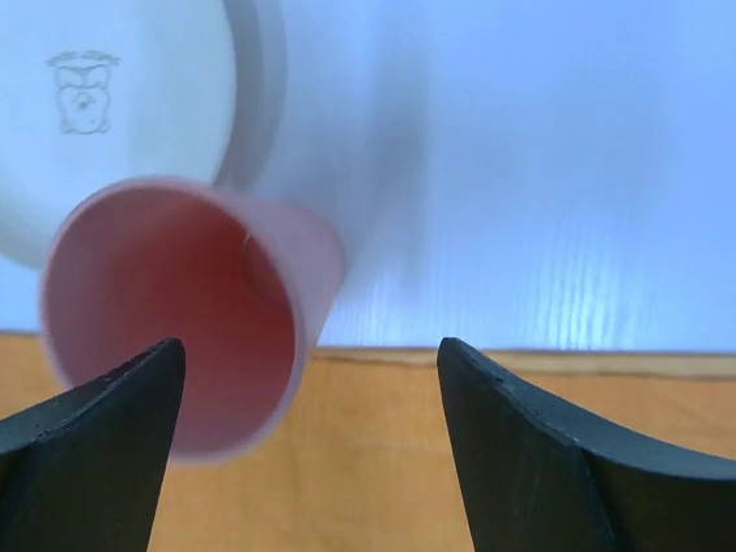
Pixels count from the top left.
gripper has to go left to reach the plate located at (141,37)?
yes

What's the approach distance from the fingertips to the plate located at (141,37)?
about 19.4 cm

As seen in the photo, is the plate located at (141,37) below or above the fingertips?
above

